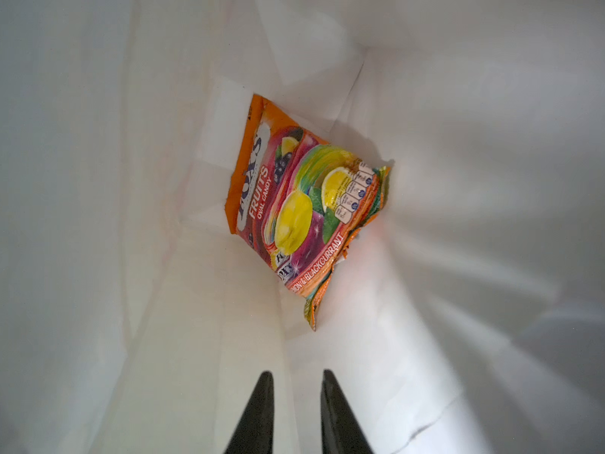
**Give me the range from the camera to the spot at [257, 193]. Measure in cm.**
The depth of the spot at [257, 193] is 23.0 centimetres.

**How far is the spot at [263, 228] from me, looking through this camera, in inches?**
The spot at [263, 228] has a depth from the camera of 8.9 inches.

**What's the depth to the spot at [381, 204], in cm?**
Measured from the camera, the spot at [381, 204] is 17.8 centimetres away.

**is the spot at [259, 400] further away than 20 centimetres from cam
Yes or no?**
No

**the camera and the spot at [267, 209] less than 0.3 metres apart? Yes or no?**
Yes

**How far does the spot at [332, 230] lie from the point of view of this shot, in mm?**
The z-distance from the camera to the spot at [332, 230] is 177 millimetres.

